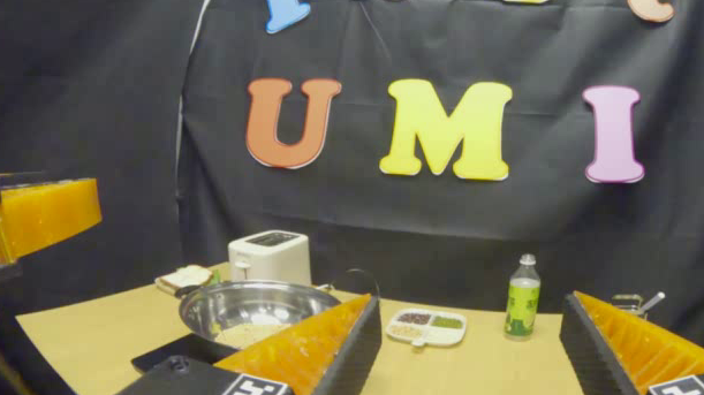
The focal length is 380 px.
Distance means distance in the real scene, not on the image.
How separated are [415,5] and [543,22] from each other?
39.2 cm

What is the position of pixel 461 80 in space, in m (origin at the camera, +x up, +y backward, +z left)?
(0.373, -0.950, -0.294)

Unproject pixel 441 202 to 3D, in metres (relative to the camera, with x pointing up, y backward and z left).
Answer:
(-0.015, -0.964, -0.237)

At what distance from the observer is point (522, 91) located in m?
0.89

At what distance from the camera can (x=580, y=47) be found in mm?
801

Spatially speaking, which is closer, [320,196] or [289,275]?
[289,275]

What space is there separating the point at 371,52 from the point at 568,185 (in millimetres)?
711

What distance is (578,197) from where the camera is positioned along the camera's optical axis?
32.57 inches

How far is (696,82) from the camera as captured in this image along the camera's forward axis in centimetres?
65.8

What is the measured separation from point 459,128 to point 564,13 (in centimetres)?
51.3

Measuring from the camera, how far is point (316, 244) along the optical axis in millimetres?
1085

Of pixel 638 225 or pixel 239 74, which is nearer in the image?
pixel 638 225

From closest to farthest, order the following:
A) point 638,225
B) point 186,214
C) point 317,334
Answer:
point 317,334
point 638,225
point 186,214

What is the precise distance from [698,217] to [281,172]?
4.056 ft

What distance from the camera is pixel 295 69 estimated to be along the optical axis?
107.5cm

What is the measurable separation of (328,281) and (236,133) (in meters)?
0.58

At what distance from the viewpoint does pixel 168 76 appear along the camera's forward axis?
42.84 inches

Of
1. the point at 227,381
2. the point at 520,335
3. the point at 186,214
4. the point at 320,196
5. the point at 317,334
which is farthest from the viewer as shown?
the point at 186,214

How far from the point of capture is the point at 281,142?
3.611 ft

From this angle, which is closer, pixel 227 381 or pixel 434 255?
pixel 227 381

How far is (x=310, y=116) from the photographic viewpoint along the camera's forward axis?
42.22 inches

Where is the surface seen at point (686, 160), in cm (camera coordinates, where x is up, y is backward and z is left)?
(9.3, -69.9, -89.5)

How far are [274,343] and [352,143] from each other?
3.136 feet
